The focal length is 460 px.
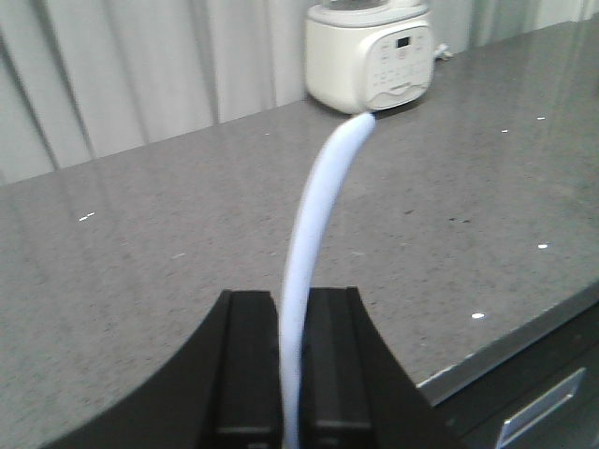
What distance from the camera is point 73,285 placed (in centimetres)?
55.2

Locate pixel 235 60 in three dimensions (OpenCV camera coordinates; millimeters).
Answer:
(-97, -269, 856)

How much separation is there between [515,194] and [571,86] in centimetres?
41.2

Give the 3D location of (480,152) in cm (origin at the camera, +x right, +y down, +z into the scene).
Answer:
(29.6, -8.3, 71.6)

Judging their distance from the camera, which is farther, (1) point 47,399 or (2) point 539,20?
(2) point 539,20

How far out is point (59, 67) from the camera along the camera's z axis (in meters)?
0.729

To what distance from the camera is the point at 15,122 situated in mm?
734

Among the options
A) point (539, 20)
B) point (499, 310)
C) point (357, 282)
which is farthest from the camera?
point (539, 20)

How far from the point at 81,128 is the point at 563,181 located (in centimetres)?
74.5

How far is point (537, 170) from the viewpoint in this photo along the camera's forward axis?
0.660 metres

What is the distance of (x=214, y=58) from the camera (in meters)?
0.838

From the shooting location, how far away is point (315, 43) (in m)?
0.834

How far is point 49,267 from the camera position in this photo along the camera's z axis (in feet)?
1.913

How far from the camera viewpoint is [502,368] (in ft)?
1.678

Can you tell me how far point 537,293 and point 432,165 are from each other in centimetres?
27.0

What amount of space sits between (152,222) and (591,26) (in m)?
1.174

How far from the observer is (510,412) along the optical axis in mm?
577

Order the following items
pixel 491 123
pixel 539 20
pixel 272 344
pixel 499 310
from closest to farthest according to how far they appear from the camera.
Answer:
pixel 272 344 → pixel 499 310 → pixel 491 123 → pixel 539 20

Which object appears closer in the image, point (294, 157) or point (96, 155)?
point (294, 157)

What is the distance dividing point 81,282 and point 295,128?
45.6cm

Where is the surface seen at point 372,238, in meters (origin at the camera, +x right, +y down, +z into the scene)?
(0.103, 0.041, 0.566)

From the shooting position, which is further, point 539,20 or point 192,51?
point 539,20
